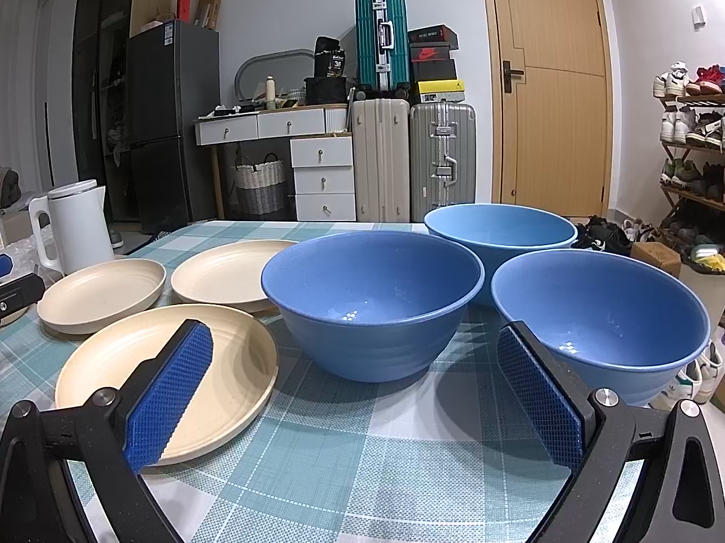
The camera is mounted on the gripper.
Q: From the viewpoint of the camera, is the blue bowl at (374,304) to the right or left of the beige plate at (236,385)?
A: right
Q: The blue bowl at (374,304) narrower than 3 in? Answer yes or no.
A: no
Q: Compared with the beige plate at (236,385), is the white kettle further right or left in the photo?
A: left
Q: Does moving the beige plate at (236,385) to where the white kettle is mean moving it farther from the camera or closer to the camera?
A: farther
